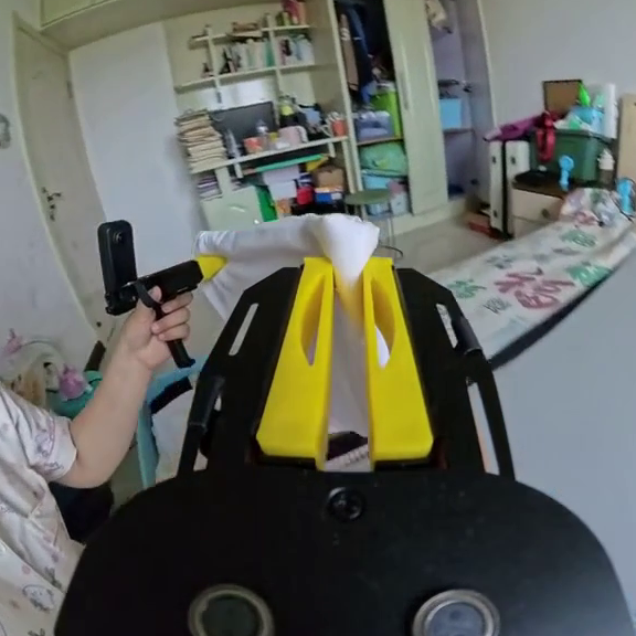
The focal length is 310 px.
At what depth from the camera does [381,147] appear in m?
2.987

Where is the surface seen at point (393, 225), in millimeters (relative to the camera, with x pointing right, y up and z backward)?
(863, 1048, -3387)

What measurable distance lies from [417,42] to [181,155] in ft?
9.500

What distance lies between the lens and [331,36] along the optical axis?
7.332ft

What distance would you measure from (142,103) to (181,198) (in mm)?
1195

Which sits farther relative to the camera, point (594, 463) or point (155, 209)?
point (155, 209)

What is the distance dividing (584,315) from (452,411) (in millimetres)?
1100

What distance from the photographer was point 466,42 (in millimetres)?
2370

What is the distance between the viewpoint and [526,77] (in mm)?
2034

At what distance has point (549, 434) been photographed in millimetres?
537

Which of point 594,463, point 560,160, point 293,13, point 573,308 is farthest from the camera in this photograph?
point 293,13

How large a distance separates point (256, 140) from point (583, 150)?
2.952 meters

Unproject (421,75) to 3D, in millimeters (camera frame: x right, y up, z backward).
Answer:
(1057, 2541, -2528)

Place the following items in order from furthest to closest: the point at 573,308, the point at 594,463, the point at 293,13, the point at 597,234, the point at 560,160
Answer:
the point at 293,13, the point at 560,160, the point at 597,234, the point at 573,308, the point at 594,463

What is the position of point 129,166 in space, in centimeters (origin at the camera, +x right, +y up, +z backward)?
(-219.9, 161.9, -293.9)

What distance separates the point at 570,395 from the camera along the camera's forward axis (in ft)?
1.931

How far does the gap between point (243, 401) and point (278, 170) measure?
134.55 inches

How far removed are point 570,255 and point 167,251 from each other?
3.914 m

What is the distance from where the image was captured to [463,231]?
313.6 centimetres

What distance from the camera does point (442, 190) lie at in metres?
3.304

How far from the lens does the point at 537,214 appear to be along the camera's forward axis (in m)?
2.063

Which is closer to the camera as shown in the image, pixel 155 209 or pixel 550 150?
pixel 550 150
